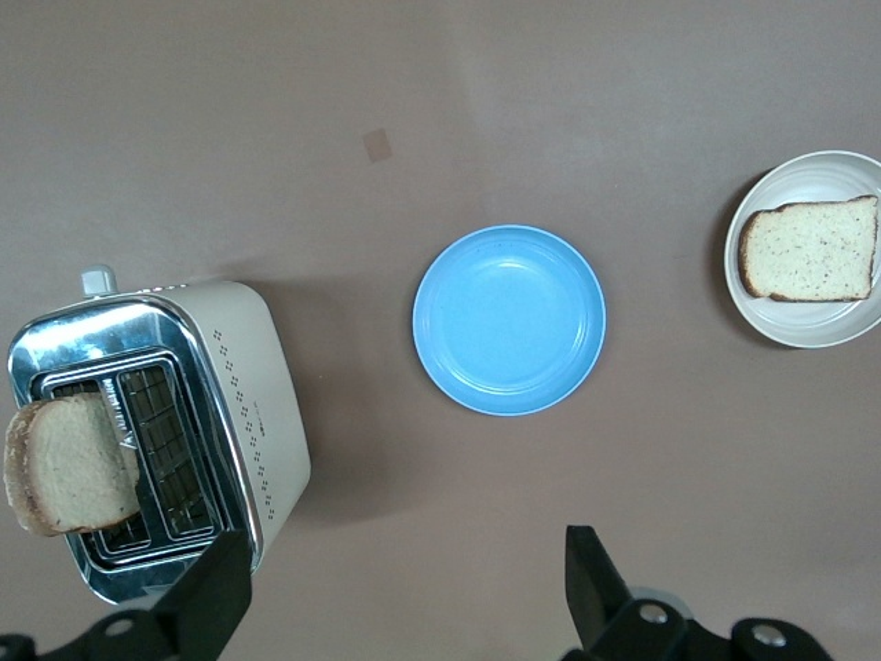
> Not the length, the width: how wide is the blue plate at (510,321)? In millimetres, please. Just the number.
202
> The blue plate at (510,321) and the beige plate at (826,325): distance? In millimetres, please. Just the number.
337
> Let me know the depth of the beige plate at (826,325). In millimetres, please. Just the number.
563
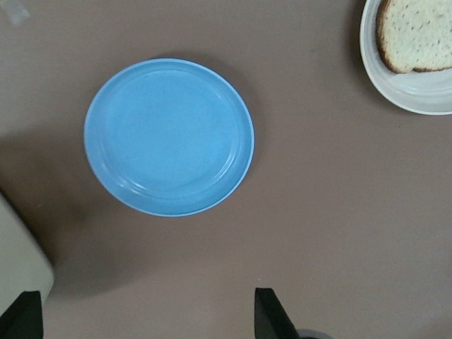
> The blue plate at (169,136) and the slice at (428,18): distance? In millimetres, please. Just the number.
295
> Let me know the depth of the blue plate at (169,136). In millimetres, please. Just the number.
435
